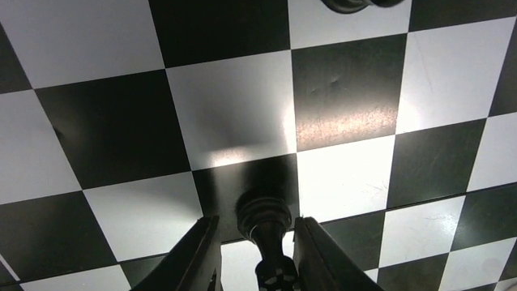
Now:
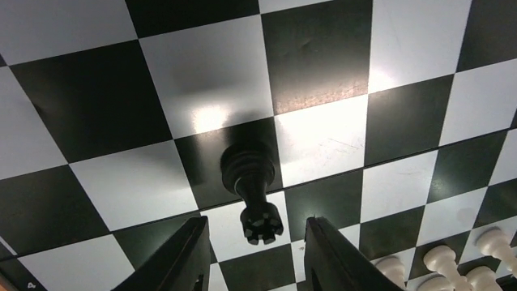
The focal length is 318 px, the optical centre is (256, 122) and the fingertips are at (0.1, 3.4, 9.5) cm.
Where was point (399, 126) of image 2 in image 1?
[425, 169]
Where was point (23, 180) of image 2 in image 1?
[35, 204]
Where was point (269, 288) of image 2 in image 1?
out of view
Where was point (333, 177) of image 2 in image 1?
[353, 219]
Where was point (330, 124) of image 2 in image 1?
[354, 163]
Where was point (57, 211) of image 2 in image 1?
[66, 238]
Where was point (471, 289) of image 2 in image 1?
out of view
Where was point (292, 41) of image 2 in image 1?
[321, 78]
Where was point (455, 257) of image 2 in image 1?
out of view
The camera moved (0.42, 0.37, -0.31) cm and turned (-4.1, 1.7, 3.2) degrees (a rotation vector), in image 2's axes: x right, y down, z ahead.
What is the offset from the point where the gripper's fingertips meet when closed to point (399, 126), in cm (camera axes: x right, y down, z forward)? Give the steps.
Same point in image 1: (425, 169)
Lens distortion: small, but the shift is too small to rely on once the turn is undone
Estimated depth ~ 11.3 cm
Right of the camera = (x - centre x) * depth / focal length = (399 - 256) * 11.3 / 318 = 5.1 cm
Down from the camera = (y - centre y) * depth / focal length = (126 - 122) * 11.3 / 318 = 0.1 cm
From the fingertips = (right, down, depth) - fingertips = (5.1, 0.1, 11.3) - (0.1, 3.4, 9.5) = (5.0, -3.3, 1.8) cm
Would closing now pinch that exact spot? no
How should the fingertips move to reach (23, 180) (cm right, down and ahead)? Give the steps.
Same point in image 1: (35, 204)
Lens distortion: small
Corrected for the turn = (35, 204) rotated by (4.1, -1.7, -3.2) degrees = (29, 194)
Shift in y = 194 - 180 = 14 px
Pixels from centre = 194 - 122 = 72 px
Depth = (focal length * move down - pixels from centre * move ahead) / shift = (318 * 0.37 - 72 * (-0.31)) / 14 = (117.66 - (-22.32)) / 14 = 139.98 / 14 = 10.0 cm
Right of the camera = (x - centre x) * depth / focal length = (23 - 256) * 10.0 / 318 = -7.3 cm
Down from the camera = (y - centre y) * depth / focal length = (180 - 122) * 10.0 / 318 = 1.8 cm
From the fingertips = (right, down, depth) - fingertips = (-7.3, 1.8, 10.0) - (0.1, 3.4, 9.5) = (-7.4, -1.6, 0.5) cm
Would closing now pinch that exact spot? no
